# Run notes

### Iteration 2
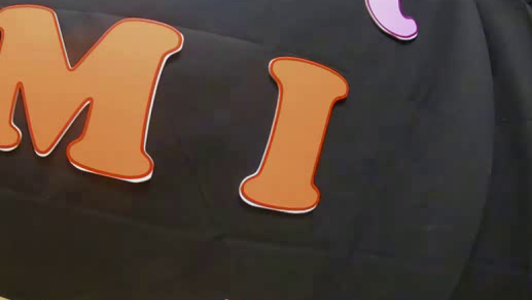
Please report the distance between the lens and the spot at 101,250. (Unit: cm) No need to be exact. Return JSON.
{"result_cm": 52}
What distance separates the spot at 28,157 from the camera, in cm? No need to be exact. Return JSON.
{"result_cm": 46}

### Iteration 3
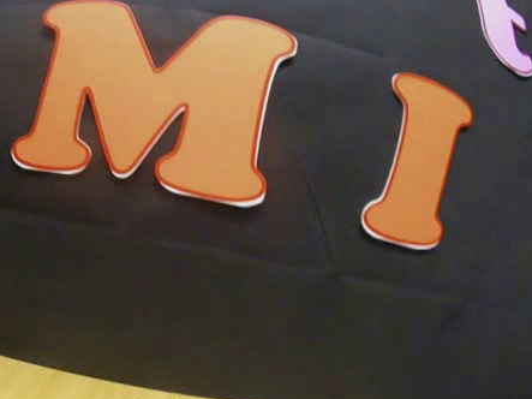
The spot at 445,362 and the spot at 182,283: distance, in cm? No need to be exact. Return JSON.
{"result_cm": 52}
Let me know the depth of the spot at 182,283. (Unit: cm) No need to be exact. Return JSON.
{"result_cm": 54}
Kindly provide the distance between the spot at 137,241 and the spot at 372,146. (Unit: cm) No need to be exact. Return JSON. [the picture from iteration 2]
{"result_cm": 49}
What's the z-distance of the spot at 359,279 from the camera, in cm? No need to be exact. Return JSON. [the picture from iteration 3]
{"result_cm": 58}
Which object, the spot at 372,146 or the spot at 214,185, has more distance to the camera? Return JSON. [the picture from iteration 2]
{"result": "spot at 372,146"}
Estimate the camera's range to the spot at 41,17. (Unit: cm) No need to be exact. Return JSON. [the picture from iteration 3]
{"result_cm": 48}
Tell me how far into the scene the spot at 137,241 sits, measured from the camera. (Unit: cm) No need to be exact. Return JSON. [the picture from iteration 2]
{"result_cm": 53}
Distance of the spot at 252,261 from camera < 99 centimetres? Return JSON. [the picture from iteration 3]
{"result": true}
